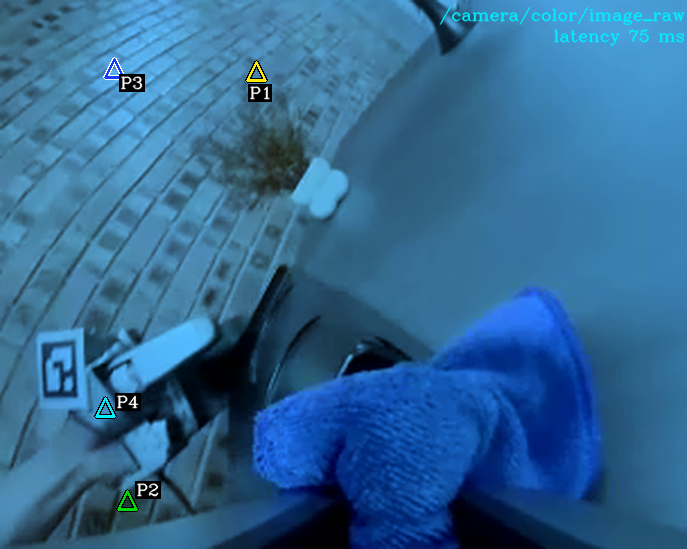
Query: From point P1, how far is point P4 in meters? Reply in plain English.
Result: My estimate is 1.274 m.
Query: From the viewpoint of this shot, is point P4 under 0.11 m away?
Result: no
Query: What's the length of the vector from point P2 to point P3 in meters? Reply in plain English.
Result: approx 1.085 m
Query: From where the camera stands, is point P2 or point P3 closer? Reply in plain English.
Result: Point P2 is in front.
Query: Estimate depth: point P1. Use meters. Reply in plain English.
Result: Around 1.183 m.
